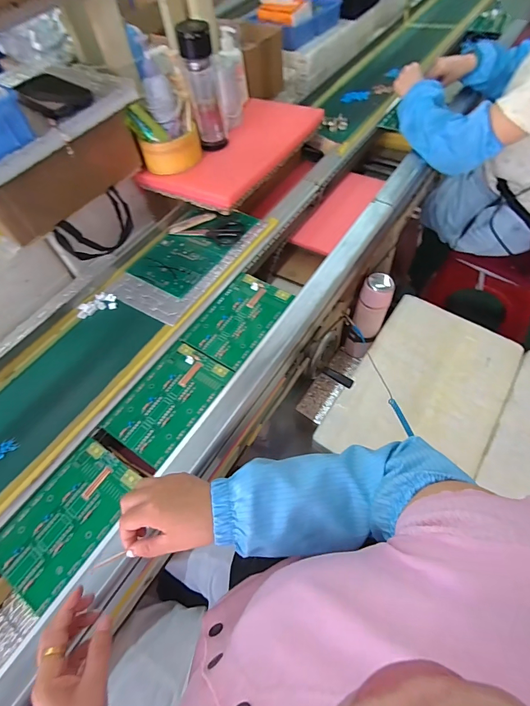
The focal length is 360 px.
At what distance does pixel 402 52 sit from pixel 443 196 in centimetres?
56.1

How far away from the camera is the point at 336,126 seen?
35.48 inches

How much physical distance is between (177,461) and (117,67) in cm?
72.7

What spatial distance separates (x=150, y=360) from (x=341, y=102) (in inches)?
34.86

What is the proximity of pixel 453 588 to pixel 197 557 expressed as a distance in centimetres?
46.2

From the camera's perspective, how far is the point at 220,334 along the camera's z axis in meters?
0.609

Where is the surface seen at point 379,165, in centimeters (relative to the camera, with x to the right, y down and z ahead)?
(30.5, -49.7, 95.6)

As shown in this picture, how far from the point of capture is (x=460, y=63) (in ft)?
2.910

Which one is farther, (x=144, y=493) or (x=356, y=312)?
(x=356, y=312)

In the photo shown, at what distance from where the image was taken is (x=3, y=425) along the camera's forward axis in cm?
55.9

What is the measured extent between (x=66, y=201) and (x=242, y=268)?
1.111 feet

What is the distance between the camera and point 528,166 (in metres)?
0.787

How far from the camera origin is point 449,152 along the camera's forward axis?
0.750 meters

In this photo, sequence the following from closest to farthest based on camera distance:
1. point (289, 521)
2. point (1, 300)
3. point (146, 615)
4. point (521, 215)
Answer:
point (289, 521) → point (146, 615) → point (1, 300) → point (521, 215)

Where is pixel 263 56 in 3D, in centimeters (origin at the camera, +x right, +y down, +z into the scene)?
(-0.5, -72.6, 88.1)

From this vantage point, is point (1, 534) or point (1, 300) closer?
point (1, 534)

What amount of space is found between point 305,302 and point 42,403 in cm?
45.1

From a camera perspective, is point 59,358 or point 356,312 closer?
point 59,358

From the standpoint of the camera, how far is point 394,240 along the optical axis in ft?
3.002

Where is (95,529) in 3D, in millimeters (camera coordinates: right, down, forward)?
(-217, 226, 461)

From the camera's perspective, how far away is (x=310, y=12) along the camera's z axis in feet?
3.380

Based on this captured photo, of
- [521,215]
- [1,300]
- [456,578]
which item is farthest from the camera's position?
[521,215]

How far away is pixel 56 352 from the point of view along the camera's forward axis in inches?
24.33
